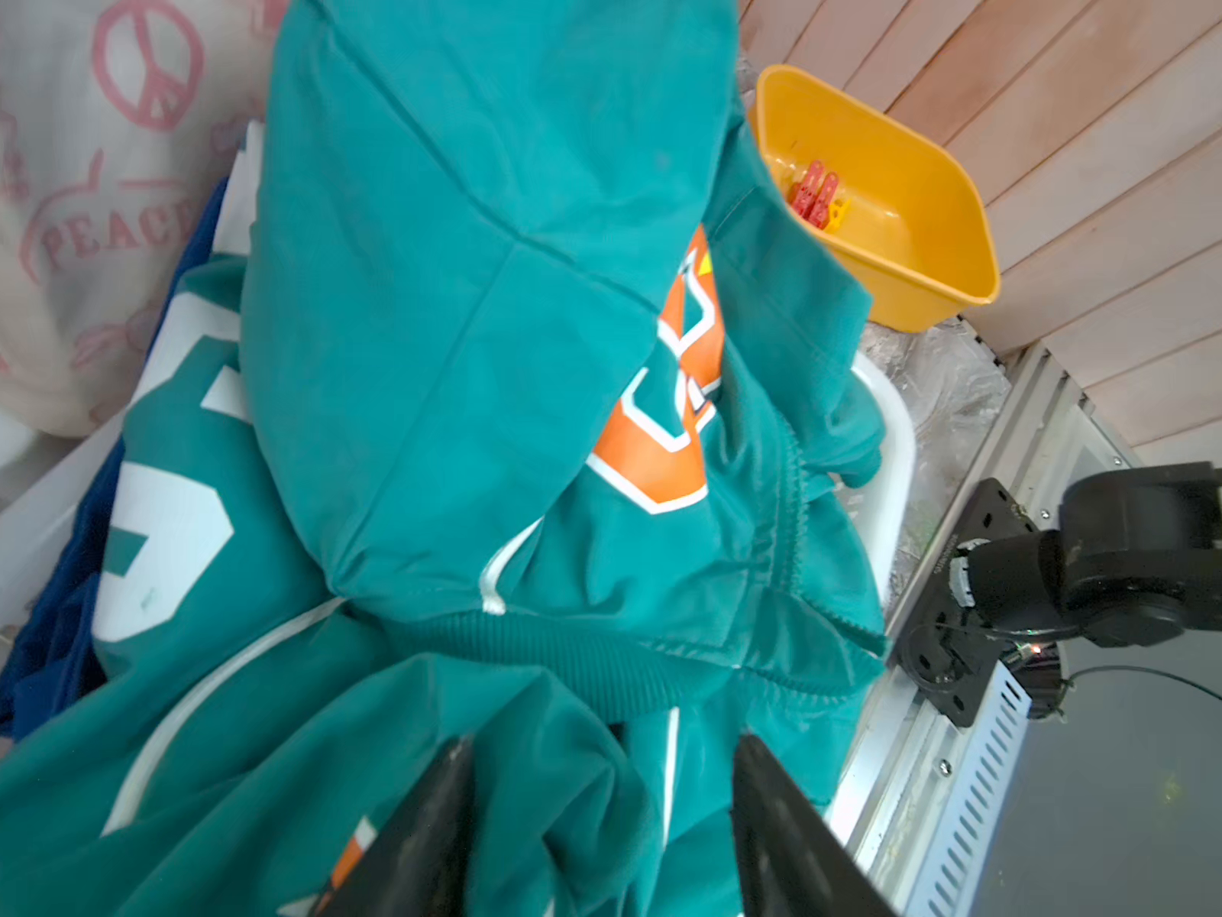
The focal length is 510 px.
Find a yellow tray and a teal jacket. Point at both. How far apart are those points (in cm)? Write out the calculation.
Yellow tray: pixel (912, 237), depth ≈ 50.2 cm
Teal jacket: pixel (499, 422), depth ≈ 11.2 cm
Difference across the image ≈ 38.4 cm
Depth difference = 50.2 - 11.2 = 39.0 cm
Distance = √(difference across the image² + depth difference²) = √(38.4² + 39.0²) = 54.7 cm
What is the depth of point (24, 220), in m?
0.135
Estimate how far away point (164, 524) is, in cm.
11.5
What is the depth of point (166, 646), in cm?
10.9
